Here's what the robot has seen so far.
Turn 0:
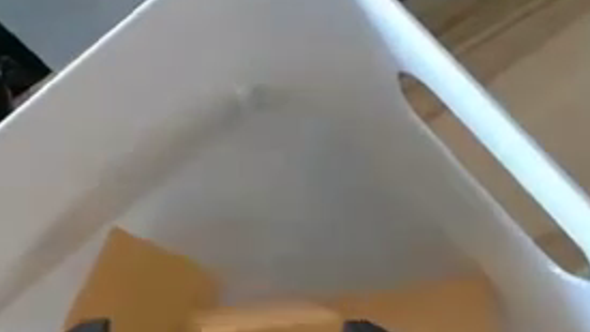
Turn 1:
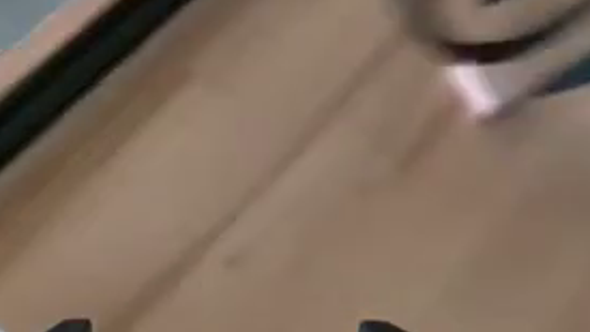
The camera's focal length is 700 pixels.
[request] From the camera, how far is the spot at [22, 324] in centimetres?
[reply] approx. 28.2 cm
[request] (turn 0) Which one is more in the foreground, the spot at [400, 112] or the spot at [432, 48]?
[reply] the spot at [432, 48]
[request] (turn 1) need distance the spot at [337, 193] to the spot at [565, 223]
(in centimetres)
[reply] approx. 11.1 cm
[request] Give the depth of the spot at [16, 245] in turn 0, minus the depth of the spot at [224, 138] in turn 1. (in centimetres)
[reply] -14.2 cm
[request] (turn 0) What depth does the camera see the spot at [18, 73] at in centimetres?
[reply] approx. 21.7 cm
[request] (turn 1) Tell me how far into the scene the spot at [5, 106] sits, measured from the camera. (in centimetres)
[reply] approx. 30.7 cm
